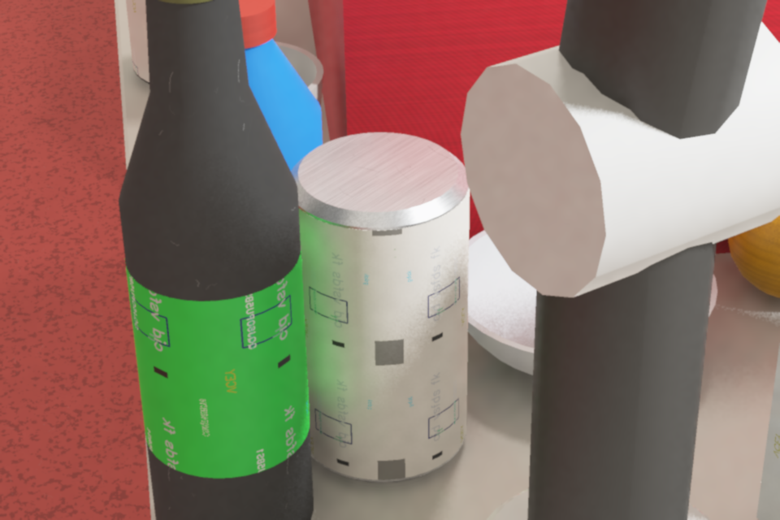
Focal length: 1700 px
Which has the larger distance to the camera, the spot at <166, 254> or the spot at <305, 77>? the spot at <305, 77>
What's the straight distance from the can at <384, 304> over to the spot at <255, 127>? Somewhere around 0.092 m.
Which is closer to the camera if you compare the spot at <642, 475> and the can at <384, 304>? The spot at <642, 475> is closest.
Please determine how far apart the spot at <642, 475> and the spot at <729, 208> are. They're about 0.096 m apart.
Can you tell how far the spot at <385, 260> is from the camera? Somewhere near 0.596 m.
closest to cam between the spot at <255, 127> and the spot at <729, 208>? Should be the spot at <729, 208>.
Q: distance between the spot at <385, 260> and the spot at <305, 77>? approx 0.186 m
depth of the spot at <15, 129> It's about 2.243 m away.
